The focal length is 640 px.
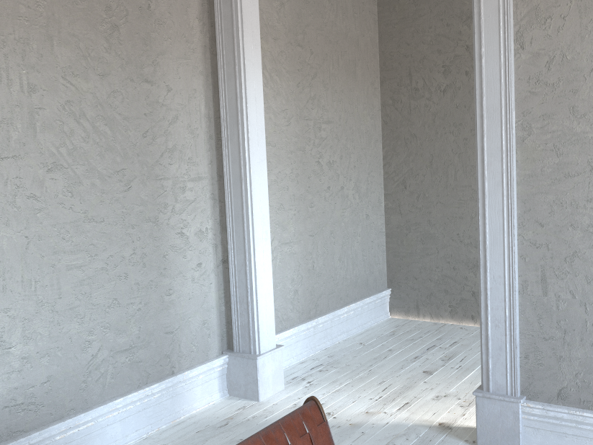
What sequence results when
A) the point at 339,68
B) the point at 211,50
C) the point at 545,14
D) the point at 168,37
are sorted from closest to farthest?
the point at 545,14 < the point at 168,37 < the point at 211,50 < the point at 339,68

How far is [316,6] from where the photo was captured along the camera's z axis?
208 inches

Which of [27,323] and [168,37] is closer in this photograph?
[27,323]

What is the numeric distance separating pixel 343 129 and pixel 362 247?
43.8 inches

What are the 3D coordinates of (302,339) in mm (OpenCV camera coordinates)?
(54, 937, 5142)

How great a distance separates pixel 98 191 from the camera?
11.8ft

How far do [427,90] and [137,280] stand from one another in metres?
3.38

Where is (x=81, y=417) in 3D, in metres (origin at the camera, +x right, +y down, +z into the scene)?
(-1.13, 1.03, 3.46)

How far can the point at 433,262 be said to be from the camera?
6.03m

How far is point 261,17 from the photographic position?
4.70 metres

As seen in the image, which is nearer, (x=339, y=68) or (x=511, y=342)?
(x=511, y=342)

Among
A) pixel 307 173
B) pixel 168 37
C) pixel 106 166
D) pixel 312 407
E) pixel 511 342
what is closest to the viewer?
pixel 312 407

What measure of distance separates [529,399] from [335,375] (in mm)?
1736

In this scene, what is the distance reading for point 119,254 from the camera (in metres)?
3.71

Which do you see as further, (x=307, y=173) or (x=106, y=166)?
(x=307, y=173)

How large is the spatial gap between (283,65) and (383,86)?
5.10ft

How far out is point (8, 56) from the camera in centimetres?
316

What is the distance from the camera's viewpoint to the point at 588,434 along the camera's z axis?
307 cm

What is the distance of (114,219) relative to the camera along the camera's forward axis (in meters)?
3.67

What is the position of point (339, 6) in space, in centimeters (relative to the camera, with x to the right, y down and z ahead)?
(37, -189, 556)

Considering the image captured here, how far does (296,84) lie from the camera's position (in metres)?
5.06

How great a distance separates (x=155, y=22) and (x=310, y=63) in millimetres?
1647

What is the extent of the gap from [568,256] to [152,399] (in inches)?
98.5
